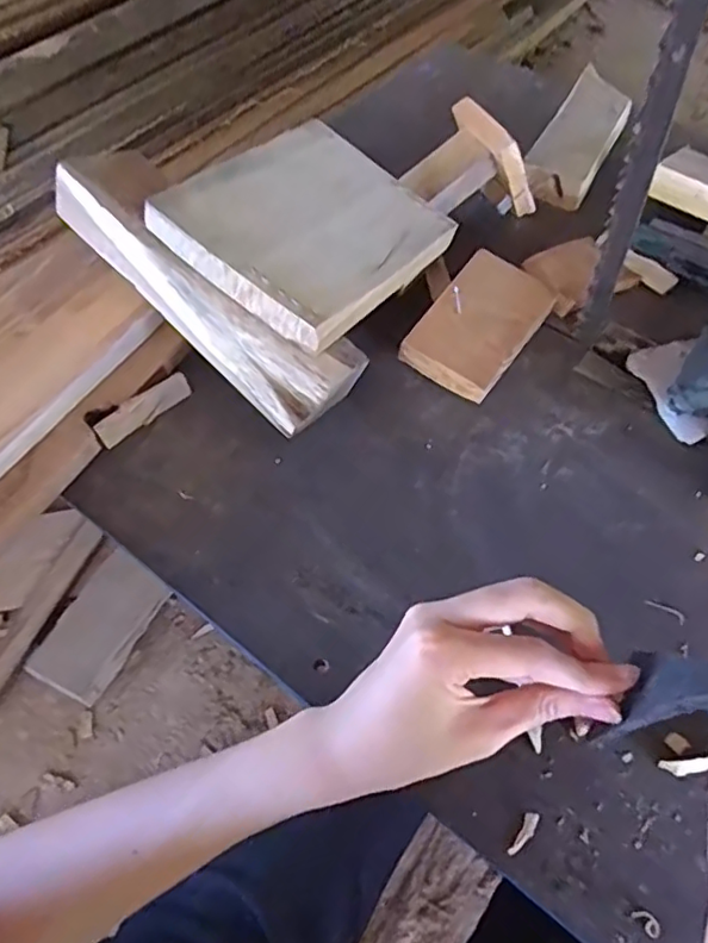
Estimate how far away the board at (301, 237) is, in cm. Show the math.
Edges: (146, 201), (455, 231)
Physical span ≈ 21.7 cm
Span in the image = √((455 - 146)² + (231 - 201)²) = 310 px
Focal length ≈ 680 px
Distance from the camera = focal length × physical span / span in the image = 680 × 21.7 / 310 = 47.6 cm
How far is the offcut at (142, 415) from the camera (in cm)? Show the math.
Edges: (97, 438), (187, 380)
Physical span ≈ 7.1 cm
Span in the image = √((187 - 97)² + (438 - 380)²) = 107 px
Distance from the camera = focal length × physical span / span in the image = 680 × 7.1 / 107 = 45.1 cm
